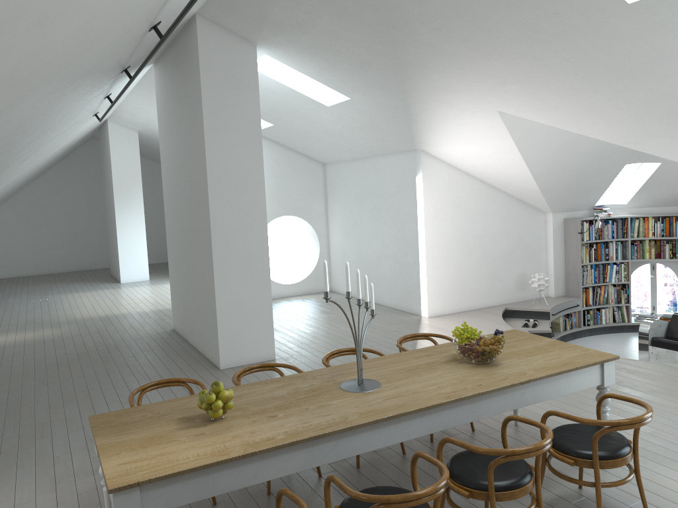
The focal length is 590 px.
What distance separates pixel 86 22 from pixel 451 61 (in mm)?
3645

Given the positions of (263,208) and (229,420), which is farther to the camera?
(263,208)

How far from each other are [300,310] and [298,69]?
14.6 feet

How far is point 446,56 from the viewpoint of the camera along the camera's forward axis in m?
5.78

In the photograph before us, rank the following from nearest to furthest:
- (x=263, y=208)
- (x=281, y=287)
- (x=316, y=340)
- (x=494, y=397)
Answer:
(x=494, y=397) < (x=263, y=208) < (x=316, y=340) < (x=281, y=287)

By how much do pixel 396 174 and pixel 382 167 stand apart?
0.44 meters

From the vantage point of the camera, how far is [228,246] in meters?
6.97

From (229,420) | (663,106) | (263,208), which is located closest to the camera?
(229,420)

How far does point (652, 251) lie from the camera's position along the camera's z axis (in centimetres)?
1019

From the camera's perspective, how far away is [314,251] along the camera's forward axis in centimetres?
1221

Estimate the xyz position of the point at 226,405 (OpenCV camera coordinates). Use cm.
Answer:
(-63, 94, 328)

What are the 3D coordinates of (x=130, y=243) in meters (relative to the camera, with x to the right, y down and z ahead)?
(-5.33, 0.17, 14.97)

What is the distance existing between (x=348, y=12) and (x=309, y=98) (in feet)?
9.19

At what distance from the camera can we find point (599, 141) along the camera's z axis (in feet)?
26.9

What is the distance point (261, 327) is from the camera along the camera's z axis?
720 centimetres

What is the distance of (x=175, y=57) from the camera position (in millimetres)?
7738

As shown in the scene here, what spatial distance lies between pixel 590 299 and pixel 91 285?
11582 millimetres

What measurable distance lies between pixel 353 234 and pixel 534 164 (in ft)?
12.8

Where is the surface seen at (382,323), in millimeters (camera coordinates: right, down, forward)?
(664, 1328, 8980)

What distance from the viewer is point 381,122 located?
327 inches

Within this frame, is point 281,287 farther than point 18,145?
Yes

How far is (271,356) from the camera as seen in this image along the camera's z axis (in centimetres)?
729

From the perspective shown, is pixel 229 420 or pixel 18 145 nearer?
pixel 229 420
